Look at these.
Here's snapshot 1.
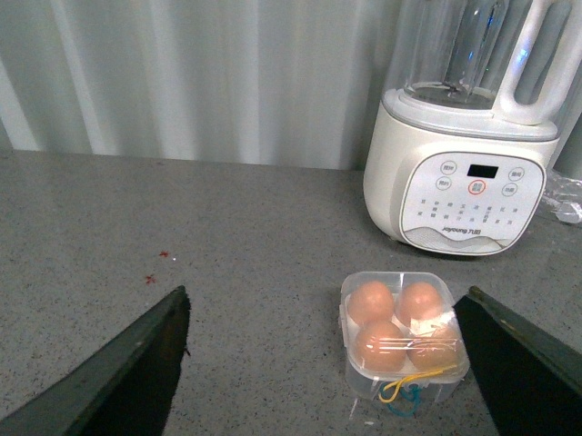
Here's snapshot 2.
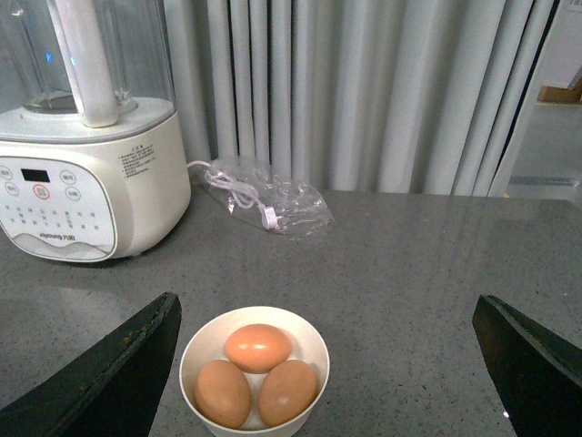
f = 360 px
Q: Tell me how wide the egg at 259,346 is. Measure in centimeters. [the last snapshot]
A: 4.1 cm
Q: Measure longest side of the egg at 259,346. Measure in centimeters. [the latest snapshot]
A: 5.8 cm
